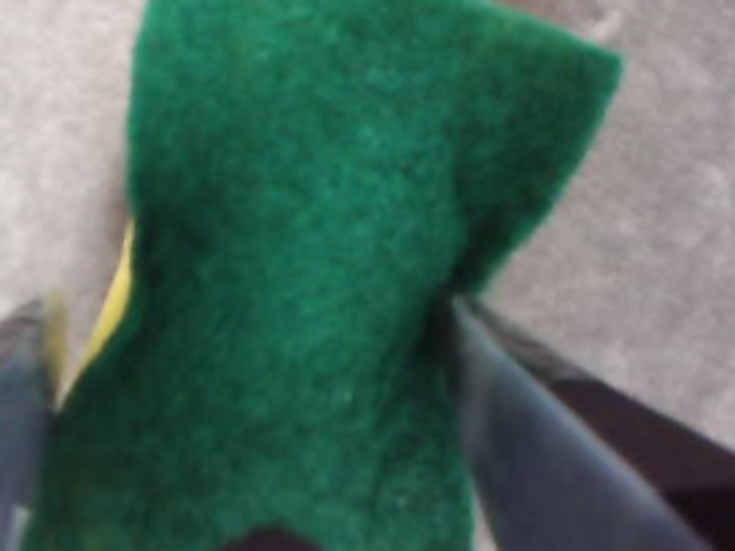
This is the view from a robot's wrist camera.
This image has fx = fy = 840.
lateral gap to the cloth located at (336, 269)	right: 0.4 in
